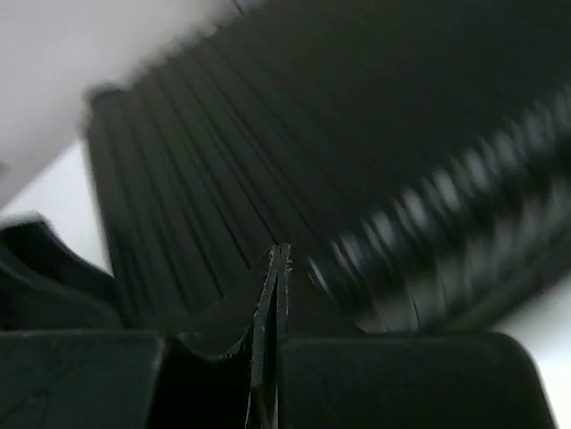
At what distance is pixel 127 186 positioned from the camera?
0.330 meters

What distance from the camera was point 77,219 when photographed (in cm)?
63.2

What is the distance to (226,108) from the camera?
0.338 metres

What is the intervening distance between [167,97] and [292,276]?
31.7 cm

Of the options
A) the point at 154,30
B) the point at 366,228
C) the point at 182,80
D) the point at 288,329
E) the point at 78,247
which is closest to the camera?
the point at 288,329

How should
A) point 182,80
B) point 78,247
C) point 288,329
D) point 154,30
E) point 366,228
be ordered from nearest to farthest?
1. point 288,329
2. point 366,228
3. point 182,80
4. point 78,247
5. point 154,30

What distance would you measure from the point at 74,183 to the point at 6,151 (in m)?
0.208

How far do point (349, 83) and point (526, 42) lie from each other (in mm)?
115

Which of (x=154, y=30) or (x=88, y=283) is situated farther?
(x=154, y=30)

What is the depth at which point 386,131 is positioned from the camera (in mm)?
262

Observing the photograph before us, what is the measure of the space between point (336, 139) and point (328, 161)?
0.018 metres

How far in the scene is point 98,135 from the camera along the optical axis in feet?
1.306

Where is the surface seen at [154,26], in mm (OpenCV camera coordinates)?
(-272, -391, 891)

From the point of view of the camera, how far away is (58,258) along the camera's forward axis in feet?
1.123

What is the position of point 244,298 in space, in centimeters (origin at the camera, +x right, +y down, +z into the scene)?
(-0.9, 1.9, 9.9)

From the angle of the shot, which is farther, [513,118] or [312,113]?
[312,113]

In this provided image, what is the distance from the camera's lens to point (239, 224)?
0.265 meters

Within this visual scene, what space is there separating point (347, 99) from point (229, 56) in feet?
0.489

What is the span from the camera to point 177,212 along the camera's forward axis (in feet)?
0.951

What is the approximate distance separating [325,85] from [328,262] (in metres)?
0.143

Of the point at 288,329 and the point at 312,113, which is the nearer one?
the point at 288,329

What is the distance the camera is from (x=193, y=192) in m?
0.297

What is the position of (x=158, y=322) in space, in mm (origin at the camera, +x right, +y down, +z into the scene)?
(-71, 60, 244)
